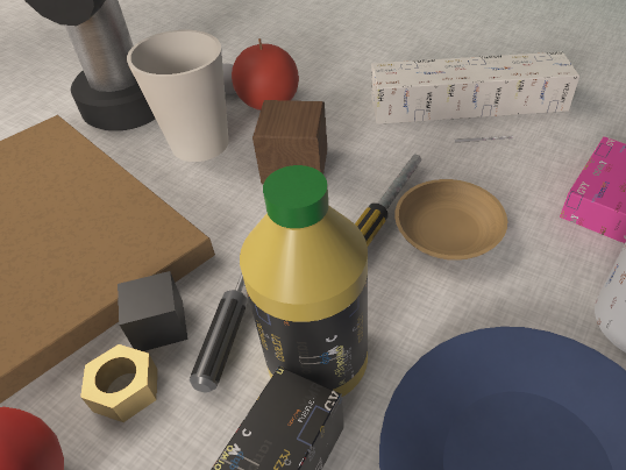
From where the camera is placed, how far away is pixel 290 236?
263 mm

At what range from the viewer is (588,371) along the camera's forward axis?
328 millimetres

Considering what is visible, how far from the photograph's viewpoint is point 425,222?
0.44 meters

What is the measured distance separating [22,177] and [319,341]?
330mm

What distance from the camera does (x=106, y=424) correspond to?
0.35 meters

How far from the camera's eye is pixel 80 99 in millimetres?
544

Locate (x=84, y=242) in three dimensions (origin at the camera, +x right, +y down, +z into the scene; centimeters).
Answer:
(-17.0, 0.6, 43.1)

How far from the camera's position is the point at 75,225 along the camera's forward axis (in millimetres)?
444

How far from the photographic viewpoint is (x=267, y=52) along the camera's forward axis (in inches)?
20.90

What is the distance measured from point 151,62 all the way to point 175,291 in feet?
0.73

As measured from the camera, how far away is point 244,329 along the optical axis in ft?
1.28

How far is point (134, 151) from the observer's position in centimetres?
53.8

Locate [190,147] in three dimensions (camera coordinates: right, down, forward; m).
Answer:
(-0.108, -0.078, 0.506)

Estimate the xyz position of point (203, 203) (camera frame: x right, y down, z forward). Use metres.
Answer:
(-0.093, -0.027, 0.482)
